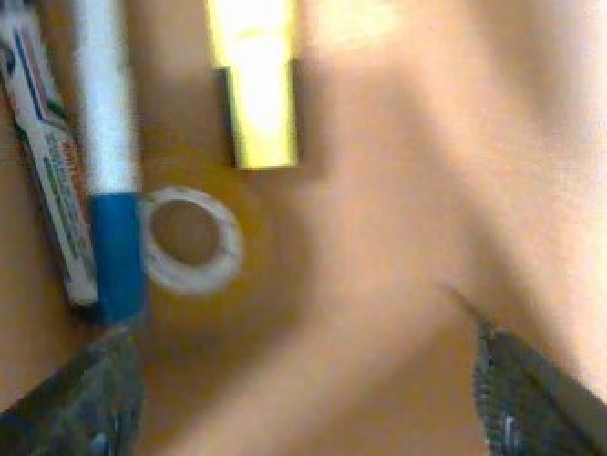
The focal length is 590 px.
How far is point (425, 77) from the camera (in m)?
0.229
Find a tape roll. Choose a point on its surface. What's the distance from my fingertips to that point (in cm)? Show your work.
Where the fingertips would meet: pixel (312, 359), depth: about 9.5 cm
Tape roll: pixel (203, 292), depth: about 22.2 cm
Ahead = object depth - fingertip depth = 22.2 - 9.5 = 12.7 cm
Right of the fingertips: about -4.1 cm
Down from the fingertips: about 2.2 cm
Distance = sqrt(ahead^2 + right^2 + down^2) = sqrt(12.7^2 + (-4.1)^2 + 2.2^2) = 13.5 cm
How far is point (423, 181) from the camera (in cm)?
23.4
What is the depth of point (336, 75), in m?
0.223
